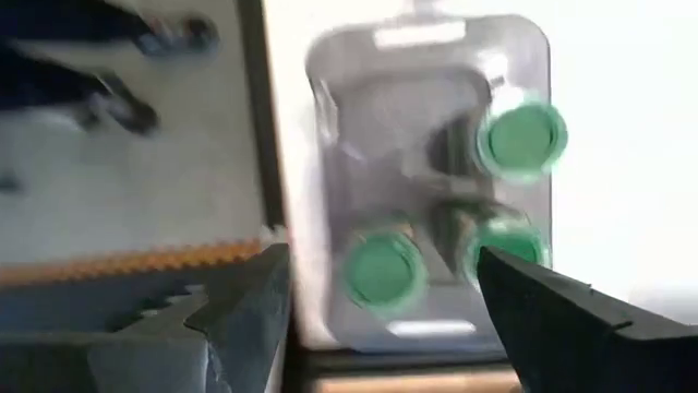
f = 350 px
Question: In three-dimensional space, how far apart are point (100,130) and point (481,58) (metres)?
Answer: Approximately 1.37 m

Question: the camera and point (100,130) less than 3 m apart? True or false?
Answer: True

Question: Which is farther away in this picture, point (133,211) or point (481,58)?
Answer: Point (133,211)

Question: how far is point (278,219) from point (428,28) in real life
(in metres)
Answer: Approximately 0.20 m

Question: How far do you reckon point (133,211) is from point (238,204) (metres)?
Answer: Approximately 0.39 m

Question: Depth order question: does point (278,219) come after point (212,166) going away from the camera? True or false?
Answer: False

